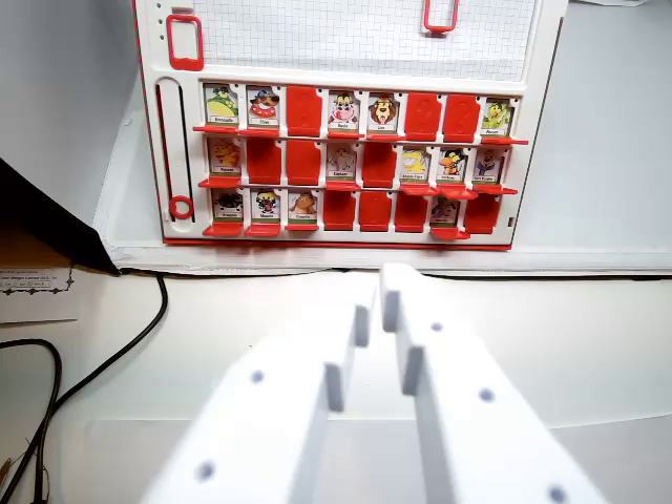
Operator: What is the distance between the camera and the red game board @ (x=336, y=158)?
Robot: 0.303 m
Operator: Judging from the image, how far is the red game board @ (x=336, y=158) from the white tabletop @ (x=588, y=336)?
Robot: 0.275 m
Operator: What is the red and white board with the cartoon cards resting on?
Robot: It is resting on a white surface.
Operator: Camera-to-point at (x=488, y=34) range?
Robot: 0.273 m
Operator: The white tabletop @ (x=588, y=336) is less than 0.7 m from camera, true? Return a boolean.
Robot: true
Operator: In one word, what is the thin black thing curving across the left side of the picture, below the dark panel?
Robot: Cable
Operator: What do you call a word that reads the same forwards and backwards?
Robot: A palindrome
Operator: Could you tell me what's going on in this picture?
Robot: A white gripper is held over a white surface in front of a red and white game board with rows of cartoon character cards, some flipped down, with black cables off to the left.
